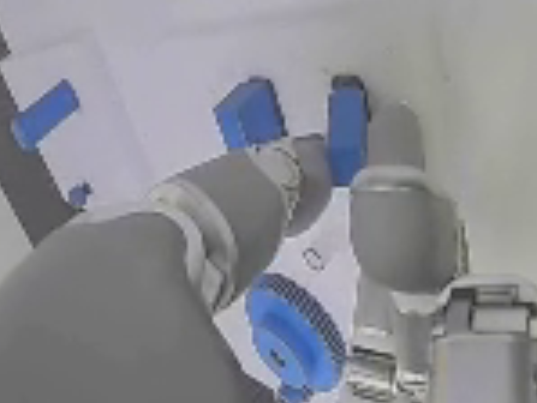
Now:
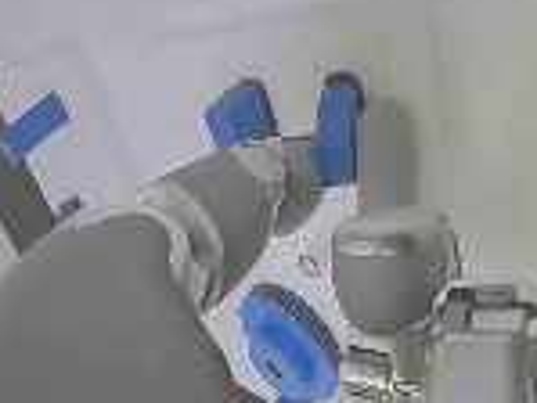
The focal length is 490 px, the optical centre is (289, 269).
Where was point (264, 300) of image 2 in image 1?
[269, 290]
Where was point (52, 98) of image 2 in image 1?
[64, 86]
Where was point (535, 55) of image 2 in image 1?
[535, 65]
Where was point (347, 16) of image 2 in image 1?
[354, 19]
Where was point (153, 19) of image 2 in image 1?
[165, 13]
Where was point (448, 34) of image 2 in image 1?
[452, 41]
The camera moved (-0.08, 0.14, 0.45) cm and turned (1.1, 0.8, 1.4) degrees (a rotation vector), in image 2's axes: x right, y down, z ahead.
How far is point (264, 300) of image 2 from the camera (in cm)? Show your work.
Match in image 1: (269, 290)
Lens distortion: too large to triangulate
Depth by eye ≈ 23.0 cm
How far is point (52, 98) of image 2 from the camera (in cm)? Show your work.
Match in image 1: (64, 86)
Lens distortion: too large to triangulate
Depth by eye ≈ 23.8 cm
